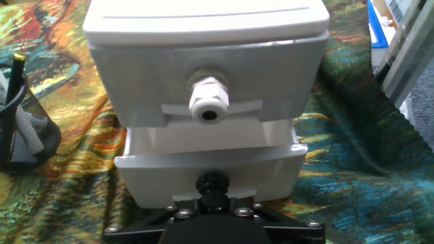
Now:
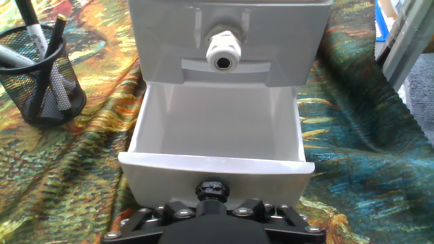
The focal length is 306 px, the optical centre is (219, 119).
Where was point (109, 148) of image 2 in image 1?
[89, 194]
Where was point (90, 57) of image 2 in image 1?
[63, 84]
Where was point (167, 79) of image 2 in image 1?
[147, 124]
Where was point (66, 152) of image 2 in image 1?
[42, 206]
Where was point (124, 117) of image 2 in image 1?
[104, 154]
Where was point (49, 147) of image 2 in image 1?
[23, 197]
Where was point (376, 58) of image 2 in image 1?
[374, 74]
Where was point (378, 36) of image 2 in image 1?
[374, 42]
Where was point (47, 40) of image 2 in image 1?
[8, 81]
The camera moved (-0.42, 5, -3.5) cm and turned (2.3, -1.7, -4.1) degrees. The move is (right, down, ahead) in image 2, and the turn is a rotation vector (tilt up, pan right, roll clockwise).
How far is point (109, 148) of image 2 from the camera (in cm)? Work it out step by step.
Match in image 1: (89, 194)
Lens distortion: small
Corrected for the turn = (89, 194) rotated by (-2.3, 1.7, 4.1) degrees = (93, 197)
Shift in y = 197 - 148 = 49 px
Pixels from centre = 197 - 119 = 78 px
Depth = (focal length * move down - pixels from centre * move ahead) / shift = (306 * 5 - 78 * (-3.5)) / 49 = (1530 - (-273)) / 49 = 1803 / 49 = 36.8 cm
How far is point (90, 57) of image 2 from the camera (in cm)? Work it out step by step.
Match in image 1: (63, 84)
Lens distortion: small
Corrected for the turn = (63, 84) rotated by (-2.3, 1.7, 4.1) degrees = (77, 86)
Shift in y = 86 - 57 = 29 px
Pixels from centre = 86 - 119 = -33 px
Depth = (focal length * move down - pixels from centre * move ahead) / shift = (306 * 5 - (-33) * (-3.5)) / 29 = (1530 - 115.5) / 29 = 1414.5 / 29 = 48.8 cm
